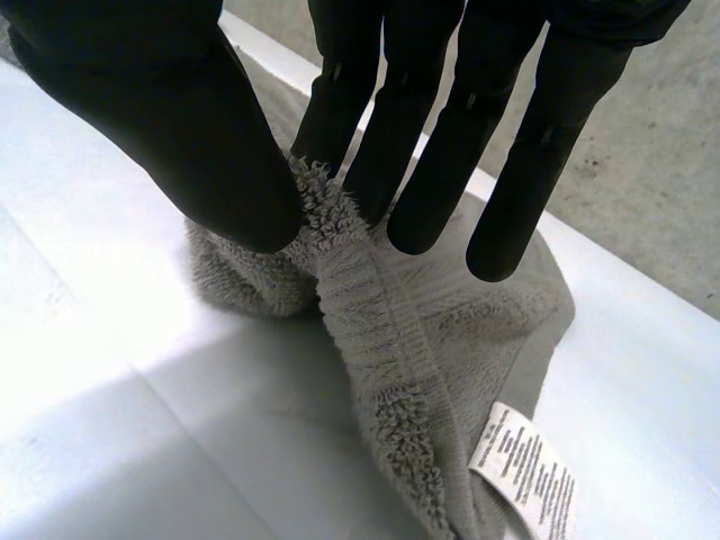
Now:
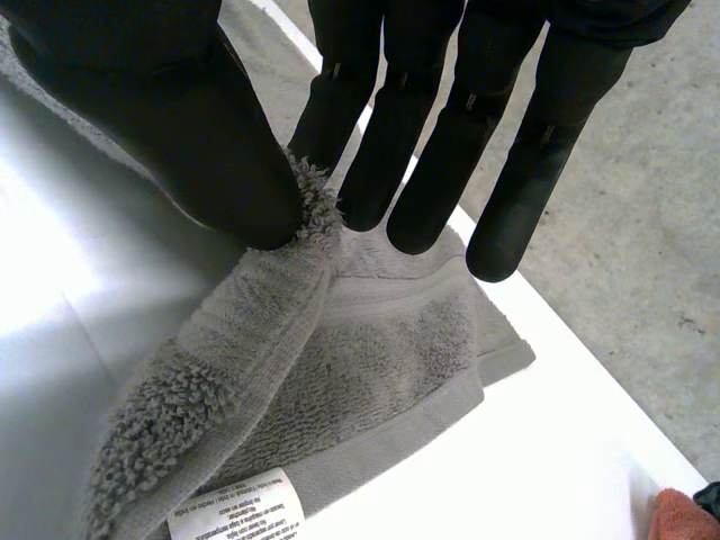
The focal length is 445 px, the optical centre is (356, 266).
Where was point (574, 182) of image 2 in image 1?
[617, 123]
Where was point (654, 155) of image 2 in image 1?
[702, 68]
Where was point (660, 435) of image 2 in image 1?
out of view
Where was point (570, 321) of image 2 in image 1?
[652, 271]
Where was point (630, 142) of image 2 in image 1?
[671, 62]
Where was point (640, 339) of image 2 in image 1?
out of view
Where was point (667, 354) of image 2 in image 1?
out of view
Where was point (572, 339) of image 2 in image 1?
[659, 289]
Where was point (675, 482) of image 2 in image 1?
out of view
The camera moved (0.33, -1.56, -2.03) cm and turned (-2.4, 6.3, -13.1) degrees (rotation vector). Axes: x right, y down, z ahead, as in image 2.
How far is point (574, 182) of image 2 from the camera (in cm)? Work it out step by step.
Same point in image 1: (617, 123)
Lens distortion: small
With the camera's turn undone = (617, 123) rotated by (2.4, -6.3, 13.1) degrees = (584, 166)
Disparity in y = 166 − 182 = -16 px
Pixels from centre = 166 − 266 = -100 px
Depth = (focal length × move down − pixels from centre × move ahead) ÷ disparity = (445 × (-1.56) − (-100) × (-2.03)) ÷ (-16) = (-694.2 − 203) ÷ (-16) = -897.2 ÷ (-16) = 56.1 cm
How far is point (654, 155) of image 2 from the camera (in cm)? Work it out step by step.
Same point in image 1: (702, 68)
Lens distortion: small
With the camera's turn undone = (702, 68) rotated by (2.4, -6.3, 13.1) degrees = (668, 136)
Disparity in y = 136 − 155 = -19 px
Pixels from centre = 136 − 266 = -130 px
Depth = (focal length × move down − pixels from centre × move ahead) ÷ disparity = (445 × (-1.56) − (-130) × (-2.03)) ÷ (-19) = (-694.2 − 263.9) ÷ (-19) = -958.1 ÷ (-19) = 50.4 cm
